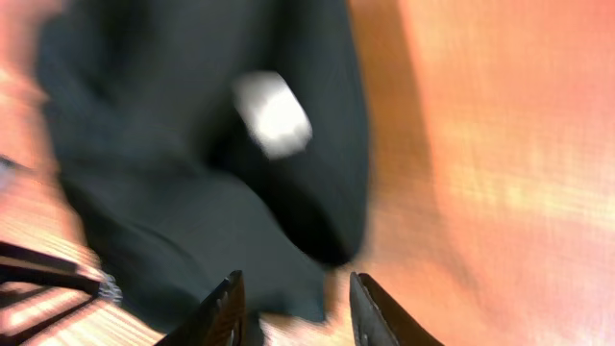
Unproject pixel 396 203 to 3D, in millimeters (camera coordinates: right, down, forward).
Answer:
(48, 16, 163)

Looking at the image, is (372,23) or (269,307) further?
(269,307)

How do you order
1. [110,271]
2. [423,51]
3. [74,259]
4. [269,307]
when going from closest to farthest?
1. [423,51]
2. [269,307]
3. [110,271]
4. [74,259]

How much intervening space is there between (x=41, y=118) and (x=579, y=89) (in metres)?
0.379

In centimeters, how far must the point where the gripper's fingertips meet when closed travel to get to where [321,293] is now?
10.4

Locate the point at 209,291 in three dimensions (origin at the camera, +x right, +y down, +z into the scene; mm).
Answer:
(-69, 87, 225)

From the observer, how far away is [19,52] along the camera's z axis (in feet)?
0.896

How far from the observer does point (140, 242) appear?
0.809 feet

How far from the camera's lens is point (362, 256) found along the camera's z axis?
6.90 inches

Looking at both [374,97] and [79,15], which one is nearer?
[374,97]

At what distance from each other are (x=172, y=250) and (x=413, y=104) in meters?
0.195

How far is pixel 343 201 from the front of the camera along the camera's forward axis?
0.573 ft

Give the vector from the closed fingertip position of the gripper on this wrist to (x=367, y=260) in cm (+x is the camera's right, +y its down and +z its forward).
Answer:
(3.5, 1.5, 8.0)

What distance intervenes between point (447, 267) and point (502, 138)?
0.224 feet

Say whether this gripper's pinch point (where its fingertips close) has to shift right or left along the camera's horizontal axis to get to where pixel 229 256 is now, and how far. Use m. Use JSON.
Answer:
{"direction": "left", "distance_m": 0.051}

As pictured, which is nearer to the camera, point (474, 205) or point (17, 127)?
point (474, 205)

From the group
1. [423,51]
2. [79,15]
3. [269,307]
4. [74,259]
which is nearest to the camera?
[423,51]

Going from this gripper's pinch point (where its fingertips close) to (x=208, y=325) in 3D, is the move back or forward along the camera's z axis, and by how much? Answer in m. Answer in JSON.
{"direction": "back", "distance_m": 0.034}

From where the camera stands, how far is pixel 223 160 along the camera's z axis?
20.4cm

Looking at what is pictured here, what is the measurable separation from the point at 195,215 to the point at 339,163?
11.3cm

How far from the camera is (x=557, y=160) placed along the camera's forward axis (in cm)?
13.3

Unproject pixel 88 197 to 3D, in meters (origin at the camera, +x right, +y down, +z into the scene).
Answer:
(-0.185, 0.022, 0.265)

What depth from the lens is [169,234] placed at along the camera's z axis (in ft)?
0.757

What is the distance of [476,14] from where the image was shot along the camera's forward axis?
0.447ft

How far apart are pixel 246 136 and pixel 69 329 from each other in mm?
299

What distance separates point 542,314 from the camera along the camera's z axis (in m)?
0.144

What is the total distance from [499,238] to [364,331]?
103 mm
